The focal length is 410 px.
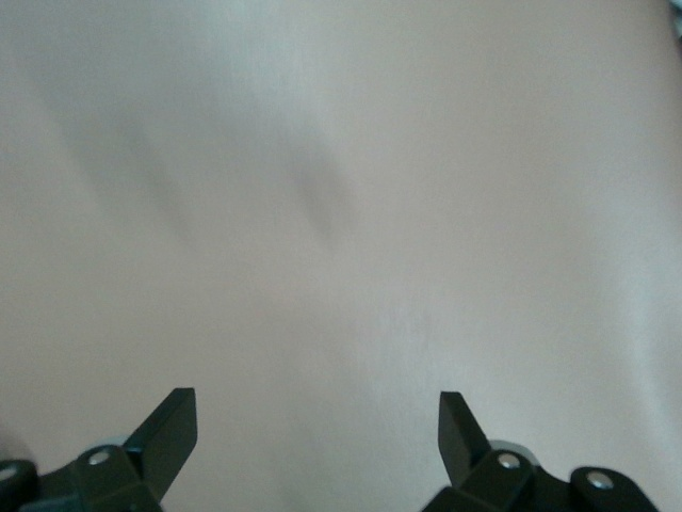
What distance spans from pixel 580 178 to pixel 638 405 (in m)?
0.187

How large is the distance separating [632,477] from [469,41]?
1.187 feet

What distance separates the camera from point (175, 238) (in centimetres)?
29.3

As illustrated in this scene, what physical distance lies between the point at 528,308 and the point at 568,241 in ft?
0.192

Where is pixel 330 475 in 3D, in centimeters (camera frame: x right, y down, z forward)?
(-1.1, 16.8, 32.3)

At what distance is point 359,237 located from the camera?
0.299 meters

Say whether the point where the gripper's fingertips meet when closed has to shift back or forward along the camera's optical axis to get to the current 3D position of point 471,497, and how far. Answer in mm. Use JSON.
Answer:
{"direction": "back", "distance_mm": 79}

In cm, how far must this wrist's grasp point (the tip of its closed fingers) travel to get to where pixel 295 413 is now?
16.4

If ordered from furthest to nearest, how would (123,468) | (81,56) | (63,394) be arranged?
(63,394), (81,56), (123,468)

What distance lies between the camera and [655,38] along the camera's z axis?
29.1 centimetres

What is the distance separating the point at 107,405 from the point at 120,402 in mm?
10

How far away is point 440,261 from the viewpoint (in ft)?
0.998

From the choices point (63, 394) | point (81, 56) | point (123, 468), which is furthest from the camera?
point (63, 394)

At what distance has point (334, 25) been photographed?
28.1 cm

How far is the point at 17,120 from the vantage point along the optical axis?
28.0cm

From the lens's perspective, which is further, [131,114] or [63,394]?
[63,394]

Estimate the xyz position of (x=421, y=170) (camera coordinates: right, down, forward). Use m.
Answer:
(0.055, -0.065, 0.295)

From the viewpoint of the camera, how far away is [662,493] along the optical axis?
13.15 inches

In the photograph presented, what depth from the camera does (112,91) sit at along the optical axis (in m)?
0.280

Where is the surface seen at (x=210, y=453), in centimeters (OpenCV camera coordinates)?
(-10.3, 14.9, 31.6)

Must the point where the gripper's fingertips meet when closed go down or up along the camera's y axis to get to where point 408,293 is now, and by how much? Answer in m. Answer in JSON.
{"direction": "up", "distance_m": 0.038}

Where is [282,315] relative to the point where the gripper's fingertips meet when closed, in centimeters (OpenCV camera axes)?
(-3.5, -2.2, 14.0)

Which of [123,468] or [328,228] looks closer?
[123,468]

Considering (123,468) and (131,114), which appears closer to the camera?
(123,468)

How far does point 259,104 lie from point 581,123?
0.231 m

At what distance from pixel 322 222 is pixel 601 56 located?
23.1 cm

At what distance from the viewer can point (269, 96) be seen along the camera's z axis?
285 mm
